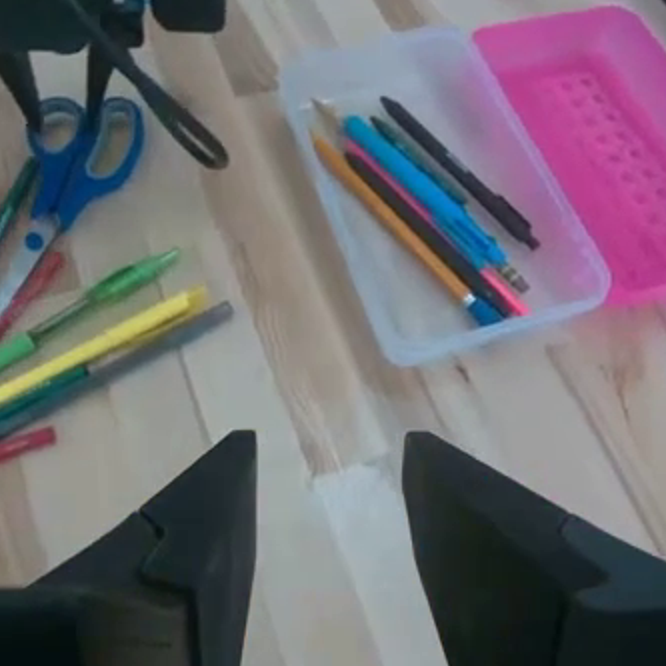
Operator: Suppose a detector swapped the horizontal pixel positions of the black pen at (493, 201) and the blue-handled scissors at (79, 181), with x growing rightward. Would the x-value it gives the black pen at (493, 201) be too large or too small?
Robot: too small
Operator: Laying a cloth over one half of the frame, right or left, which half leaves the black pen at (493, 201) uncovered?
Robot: left
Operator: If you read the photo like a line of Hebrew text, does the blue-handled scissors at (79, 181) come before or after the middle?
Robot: after
